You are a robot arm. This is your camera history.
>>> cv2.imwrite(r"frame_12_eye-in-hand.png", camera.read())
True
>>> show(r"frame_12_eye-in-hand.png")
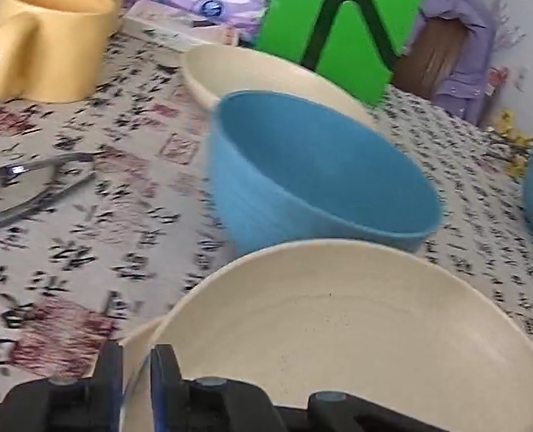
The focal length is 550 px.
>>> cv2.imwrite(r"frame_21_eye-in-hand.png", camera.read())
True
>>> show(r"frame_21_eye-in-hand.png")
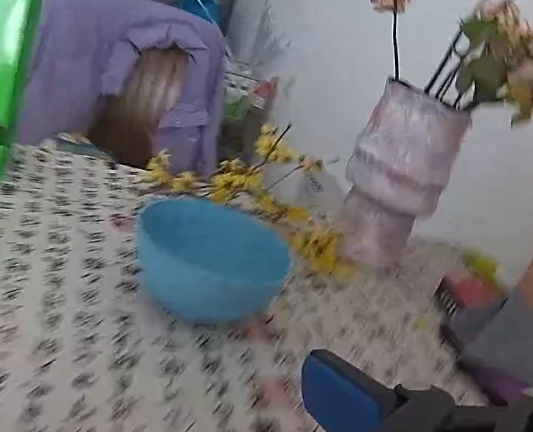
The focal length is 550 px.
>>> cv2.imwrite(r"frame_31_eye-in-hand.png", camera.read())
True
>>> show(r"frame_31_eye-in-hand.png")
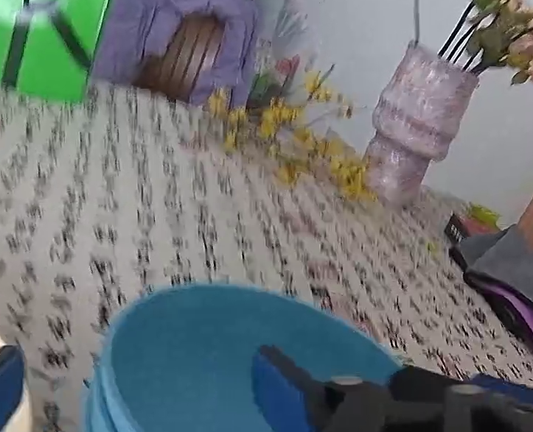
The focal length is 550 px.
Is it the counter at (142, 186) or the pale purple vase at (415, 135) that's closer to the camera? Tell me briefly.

The counter, it seems.

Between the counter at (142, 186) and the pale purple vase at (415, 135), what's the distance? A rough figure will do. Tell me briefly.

Around 46 cm, point to point.

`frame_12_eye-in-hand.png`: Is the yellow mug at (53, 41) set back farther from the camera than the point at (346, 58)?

no

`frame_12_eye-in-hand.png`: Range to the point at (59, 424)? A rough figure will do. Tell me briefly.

9 cm.

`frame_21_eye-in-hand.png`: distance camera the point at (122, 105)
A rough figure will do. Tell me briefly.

Somewhere near 124 cm.

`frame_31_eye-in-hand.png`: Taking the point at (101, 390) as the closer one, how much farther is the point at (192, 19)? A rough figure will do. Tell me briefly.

116 cm behind.

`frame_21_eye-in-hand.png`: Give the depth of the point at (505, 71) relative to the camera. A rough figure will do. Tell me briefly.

I'd say 65 cm.

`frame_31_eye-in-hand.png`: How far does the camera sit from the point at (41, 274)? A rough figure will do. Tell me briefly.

Close to 39 cm.

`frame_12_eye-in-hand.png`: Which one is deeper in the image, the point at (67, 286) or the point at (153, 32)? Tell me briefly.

The point at (153, 32), I'd say.

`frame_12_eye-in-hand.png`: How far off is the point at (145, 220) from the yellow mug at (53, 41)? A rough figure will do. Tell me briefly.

Roughly 16 cm in a straight line.

